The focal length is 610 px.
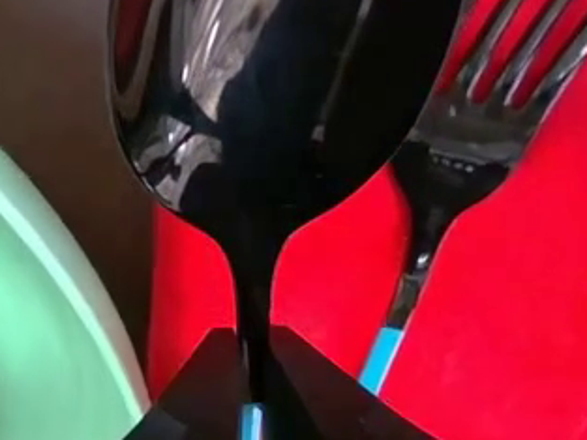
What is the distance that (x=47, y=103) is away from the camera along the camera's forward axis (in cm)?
13.8

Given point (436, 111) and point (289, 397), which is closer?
point (289, 397)

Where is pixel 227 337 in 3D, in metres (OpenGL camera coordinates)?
(-0.011, -0.019, -0.097)

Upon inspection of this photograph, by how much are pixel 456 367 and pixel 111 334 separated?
0.083 metres

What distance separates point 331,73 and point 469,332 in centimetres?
8.1

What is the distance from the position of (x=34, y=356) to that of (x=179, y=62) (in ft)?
0.375

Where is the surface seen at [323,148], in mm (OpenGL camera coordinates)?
(4, 11, -97)

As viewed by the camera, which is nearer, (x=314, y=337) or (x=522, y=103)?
(x=522, y=103)

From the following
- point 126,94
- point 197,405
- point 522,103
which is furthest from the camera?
point 522,103

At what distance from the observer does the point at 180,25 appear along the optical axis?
0.287 ft

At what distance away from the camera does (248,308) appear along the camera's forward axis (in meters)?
0.104

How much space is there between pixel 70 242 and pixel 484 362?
0.100 metres

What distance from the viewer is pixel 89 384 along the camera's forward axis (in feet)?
0.532

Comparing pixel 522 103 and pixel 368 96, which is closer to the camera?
pixel 368 96

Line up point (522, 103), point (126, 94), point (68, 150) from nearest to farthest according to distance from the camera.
1. point (126, 94)
2. point (522, 103)
3. point (68, 150)

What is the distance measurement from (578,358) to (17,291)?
138mm

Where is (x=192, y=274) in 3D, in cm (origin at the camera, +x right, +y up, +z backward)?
(-2.5, -1.3, -14.6)

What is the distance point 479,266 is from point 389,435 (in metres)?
0.080

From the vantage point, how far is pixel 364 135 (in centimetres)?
9.7

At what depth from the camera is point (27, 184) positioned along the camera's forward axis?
122 mm

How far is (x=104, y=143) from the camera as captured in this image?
14.2 cm

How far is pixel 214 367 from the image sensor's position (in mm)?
83

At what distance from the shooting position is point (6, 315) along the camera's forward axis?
0.159m
